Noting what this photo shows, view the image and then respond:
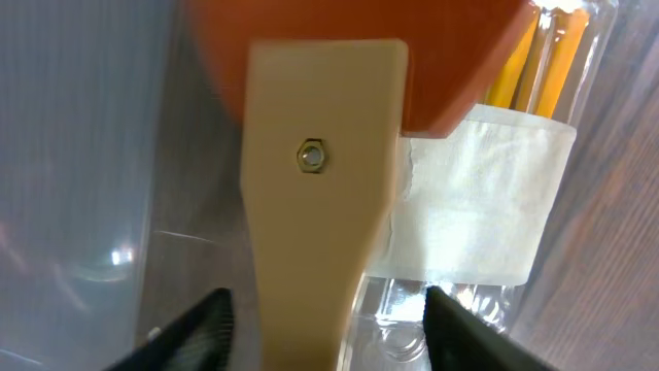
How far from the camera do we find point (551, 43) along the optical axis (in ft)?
0.358

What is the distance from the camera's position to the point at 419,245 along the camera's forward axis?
0.323ft

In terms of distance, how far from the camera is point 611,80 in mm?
115

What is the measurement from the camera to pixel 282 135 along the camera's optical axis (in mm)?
64

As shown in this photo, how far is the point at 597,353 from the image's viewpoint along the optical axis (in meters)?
0.145

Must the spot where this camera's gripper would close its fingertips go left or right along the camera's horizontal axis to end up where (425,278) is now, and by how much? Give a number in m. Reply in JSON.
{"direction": "right", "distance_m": 0.030}

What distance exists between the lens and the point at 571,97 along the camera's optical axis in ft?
0.385

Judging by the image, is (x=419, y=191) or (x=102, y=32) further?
(x=102, y=32)

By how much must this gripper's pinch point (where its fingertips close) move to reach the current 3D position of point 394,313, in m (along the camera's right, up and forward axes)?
(0.028, -0.020, 0.045)

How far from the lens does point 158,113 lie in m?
0.124

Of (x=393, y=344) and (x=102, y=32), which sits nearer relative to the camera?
(x=102, y=32)

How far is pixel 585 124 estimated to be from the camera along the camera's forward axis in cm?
12.0

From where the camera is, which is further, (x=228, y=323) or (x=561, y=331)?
(x=561, y=331)

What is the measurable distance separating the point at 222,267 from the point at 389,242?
0.253 feet

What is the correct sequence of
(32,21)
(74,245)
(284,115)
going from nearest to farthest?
(284,115)
(32,21)
(74,245)

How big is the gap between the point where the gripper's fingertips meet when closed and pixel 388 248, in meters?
0.024

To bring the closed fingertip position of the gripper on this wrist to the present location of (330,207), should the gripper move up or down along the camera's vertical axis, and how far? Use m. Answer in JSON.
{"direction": "up", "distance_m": 0.030}

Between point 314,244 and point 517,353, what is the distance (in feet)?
0.136

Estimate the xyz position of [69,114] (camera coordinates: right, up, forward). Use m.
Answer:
(-0.099, 0.027, 0.125)

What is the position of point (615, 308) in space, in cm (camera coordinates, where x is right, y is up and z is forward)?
(12.0, -5.1, 13.9)

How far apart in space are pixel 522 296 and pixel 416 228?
7.7 centimetres

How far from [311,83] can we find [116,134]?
10.1cm

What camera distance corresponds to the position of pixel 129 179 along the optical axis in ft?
0.430

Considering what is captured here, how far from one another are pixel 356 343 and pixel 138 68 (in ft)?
0.462

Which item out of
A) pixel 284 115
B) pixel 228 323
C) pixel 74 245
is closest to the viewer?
pixel 284 115

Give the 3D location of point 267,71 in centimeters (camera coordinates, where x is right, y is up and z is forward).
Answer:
(-1.2, 2.2, 6.3)

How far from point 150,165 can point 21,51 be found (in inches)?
2.32
